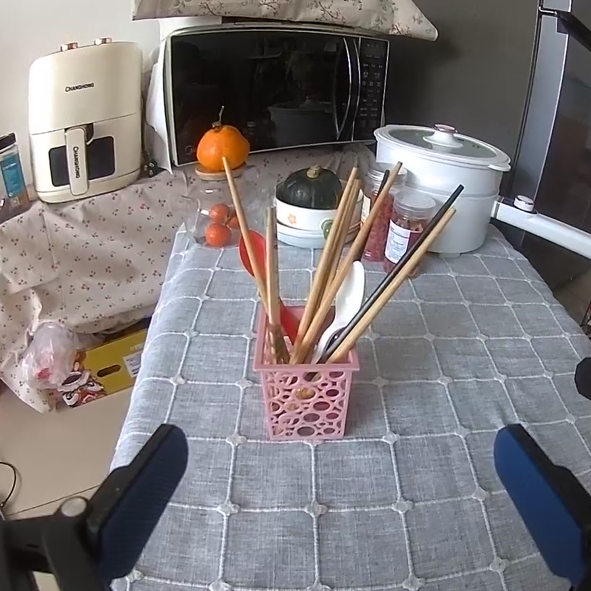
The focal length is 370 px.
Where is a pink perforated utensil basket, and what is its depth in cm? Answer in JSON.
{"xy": [303, 397], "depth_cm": 28.5}
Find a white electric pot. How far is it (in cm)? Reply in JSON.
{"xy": [439, 158], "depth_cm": 47.0}
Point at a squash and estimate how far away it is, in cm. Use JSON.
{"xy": [310, 187], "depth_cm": 54.3}
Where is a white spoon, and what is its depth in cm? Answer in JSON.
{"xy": [350, 295], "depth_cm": 28.6}
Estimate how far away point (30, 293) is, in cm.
50.4
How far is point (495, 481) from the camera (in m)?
0.292
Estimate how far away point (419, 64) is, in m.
0.751
